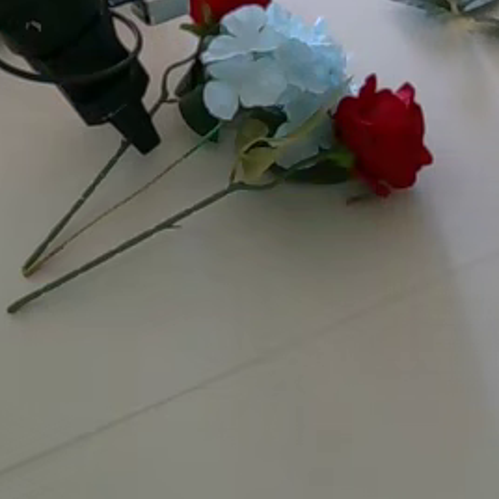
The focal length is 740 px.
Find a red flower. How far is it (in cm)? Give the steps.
Location: (386, 136)
Opposite edges: (363, 88), (411, 185)
Size in pixels = sqrt((411 - 363)^2 + (185 - 88)^2) = 108 px
True size ≈ 7.9 cm
Distance from the camera = focal length * true size / size in pixels = 740 * 7.9 / 108 = 54.1 cm
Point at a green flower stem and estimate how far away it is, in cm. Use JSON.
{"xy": [175, 220], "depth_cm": 58.3}
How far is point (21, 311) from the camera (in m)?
0.554
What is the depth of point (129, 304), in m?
0.539
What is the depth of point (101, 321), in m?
0.533
